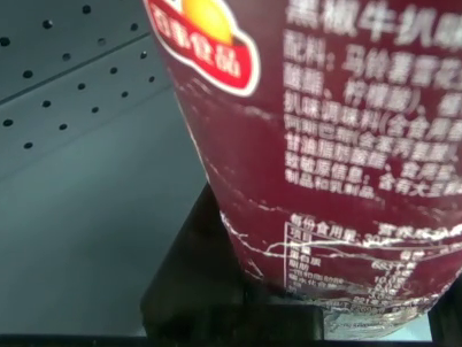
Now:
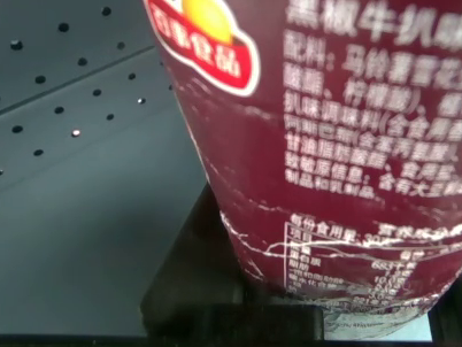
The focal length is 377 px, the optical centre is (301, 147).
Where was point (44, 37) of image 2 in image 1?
[29, 33]
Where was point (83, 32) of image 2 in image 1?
[66, 28]
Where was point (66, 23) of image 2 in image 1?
[50, 20]
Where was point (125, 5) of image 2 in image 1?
[106, 3]
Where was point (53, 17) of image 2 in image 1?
[37, 14]
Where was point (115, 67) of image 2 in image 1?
[98, 61]
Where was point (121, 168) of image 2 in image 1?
[108, 159]
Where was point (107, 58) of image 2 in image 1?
[90, 53]
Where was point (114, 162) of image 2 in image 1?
[101, 154]
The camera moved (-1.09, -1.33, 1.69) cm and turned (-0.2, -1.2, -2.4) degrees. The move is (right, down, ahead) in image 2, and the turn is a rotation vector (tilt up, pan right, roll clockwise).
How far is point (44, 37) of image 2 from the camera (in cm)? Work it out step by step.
In image 1: (29, 33)
Lens distortion: small
Without the rotation = (29, 33) rotated by (0.2, 1.2, 2.4) degrees = (45, 22)
Parallax in y = 22 - 37 = -15 px
Pixels from centre = 22 - 147 = -125 px
Depth = (focal length × move down - pixels from centre × move ahead) / parallax = (377 × (-1.33) - (-125) × 1.69) / (-15) = (-501.41 - (-211.25)) / (-15) = -290.16 / (-15) = 19.3 cm
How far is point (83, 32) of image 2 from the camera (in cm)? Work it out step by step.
In image 1: (66, 28)
Lens distortion: small
Without the rotation = (66, 28) rotated by (0.2, 1.2, 2.4) degrees = (82, 19)
Parallax in y = 19 - 32 = -13 px
Pixels from centre = 19 - 147 = -128 px
Depth = (focal length × move down - pixels from centre × move ahead) / parallax = (377 × (-1.33) - (-128) × 1.69) / (-13) = (-501.41 - (-216.32)) / (-13) = -285.09 / (-13) = 21.9 cm
